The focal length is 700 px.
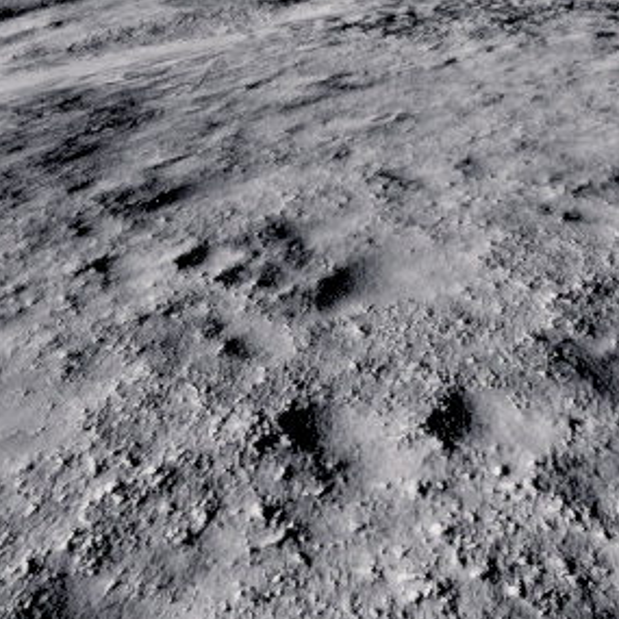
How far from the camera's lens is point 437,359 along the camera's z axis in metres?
5.56

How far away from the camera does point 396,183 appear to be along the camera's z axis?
958 centimetres

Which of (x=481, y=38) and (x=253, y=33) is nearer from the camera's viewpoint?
(x=481, y=38)

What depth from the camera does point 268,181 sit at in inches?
406

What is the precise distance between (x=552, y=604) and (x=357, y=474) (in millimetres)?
1373

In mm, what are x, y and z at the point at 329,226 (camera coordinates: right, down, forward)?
(180, -906, 8375)

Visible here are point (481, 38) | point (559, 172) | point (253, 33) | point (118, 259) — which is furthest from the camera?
point (253, 33)

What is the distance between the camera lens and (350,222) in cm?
844

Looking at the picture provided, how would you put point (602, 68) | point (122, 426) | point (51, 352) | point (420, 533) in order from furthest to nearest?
point (602, 68), point (51, 352), point (122, 426), point (420, 533)

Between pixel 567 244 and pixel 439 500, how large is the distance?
13.2 ft

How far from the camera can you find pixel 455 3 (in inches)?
1316

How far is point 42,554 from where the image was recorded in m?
3.85

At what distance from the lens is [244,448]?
4.68 metres

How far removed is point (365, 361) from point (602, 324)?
1893mm

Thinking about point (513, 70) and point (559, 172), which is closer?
point (559, 172)

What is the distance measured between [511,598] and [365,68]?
16547mm

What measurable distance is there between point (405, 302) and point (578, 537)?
3.01 metres

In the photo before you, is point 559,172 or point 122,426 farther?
point 559,172

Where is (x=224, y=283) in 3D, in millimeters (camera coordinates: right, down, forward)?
(-899, -237, 7199)

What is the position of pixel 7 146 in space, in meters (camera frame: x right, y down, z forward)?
(-6.42, -3.39, 14.64)

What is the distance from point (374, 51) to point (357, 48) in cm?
113

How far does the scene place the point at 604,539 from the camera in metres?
3.79

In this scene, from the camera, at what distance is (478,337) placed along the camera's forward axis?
5816mm
